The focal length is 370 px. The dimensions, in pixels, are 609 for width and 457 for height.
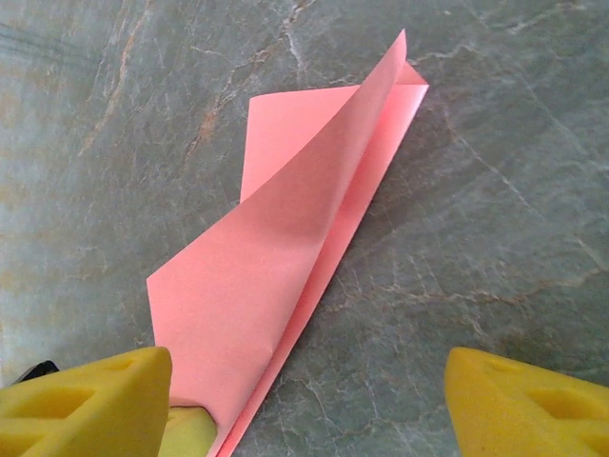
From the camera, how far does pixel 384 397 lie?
0.121 metres

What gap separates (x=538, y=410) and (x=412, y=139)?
0.077 metres

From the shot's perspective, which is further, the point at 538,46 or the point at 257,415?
the point at 257,415

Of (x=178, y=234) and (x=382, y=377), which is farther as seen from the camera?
(x=178, y=234)

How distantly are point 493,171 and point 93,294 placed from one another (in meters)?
0.297

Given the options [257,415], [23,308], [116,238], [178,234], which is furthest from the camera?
[23,308]

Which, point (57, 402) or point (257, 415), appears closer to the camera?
point (57, 402)

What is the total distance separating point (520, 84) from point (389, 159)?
0.040m

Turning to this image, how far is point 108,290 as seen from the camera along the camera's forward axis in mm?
269

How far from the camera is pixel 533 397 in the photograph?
0.070m

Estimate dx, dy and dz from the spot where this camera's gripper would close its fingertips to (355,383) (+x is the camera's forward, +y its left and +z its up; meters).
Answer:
(0.035, -0.016, -0.019)

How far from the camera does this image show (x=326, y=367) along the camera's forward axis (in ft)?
0.448

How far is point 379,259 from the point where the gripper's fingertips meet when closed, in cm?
4.3

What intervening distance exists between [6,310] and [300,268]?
56.9cm

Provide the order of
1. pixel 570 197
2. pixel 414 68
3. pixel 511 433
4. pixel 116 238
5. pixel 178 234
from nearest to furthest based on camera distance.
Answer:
pixel 511 433 → pixel 570 197 → pixel 414 68 → pixel 178 234 → pixel 116 238

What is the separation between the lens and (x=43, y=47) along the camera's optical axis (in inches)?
14.52

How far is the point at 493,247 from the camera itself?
9.8 cm

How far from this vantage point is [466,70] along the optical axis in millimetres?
102

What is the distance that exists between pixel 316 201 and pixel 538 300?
70 mm

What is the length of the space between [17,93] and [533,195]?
0.559 m

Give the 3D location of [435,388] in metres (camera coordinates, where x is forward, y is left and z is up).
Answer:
(0.109, -0.038, -0.048)

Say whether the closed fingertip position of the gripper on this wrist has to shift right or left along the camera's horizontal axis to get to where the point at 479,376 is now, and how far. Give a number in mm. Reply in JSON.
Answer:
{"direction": "right", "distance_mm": 35}

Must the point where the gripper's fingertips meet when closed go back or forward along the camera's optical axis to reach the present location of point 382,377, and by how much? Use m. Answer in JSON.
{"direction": "forward", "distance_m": 0.028}

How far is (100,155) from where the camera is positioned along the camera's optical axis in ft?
0.904

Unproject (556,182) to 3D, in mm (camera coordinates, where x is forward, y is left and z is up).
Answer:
(89, -60, 10)

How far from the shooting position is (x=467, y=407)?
0.082m

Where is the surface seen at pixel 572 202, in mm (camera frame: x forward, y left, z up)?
(87, -62, 5)
